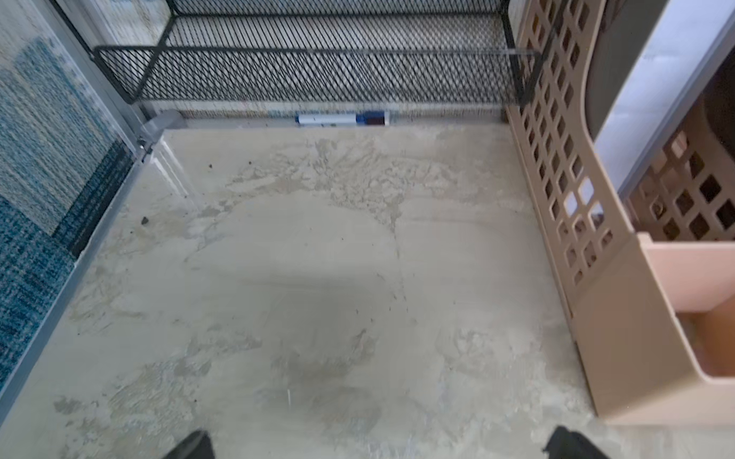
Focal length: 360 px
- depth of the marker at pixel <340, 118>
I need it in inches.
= 16.7
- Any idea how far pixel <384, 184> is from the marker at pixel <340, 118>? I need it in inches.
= 4.6
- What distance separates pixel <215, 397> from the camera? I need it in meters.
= 0.247
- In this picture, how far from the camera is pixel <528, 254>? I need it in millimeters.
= 285
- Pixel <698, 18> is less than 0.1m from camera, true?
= Nope
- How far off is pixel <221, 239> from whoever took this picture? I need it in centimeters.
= 33.1
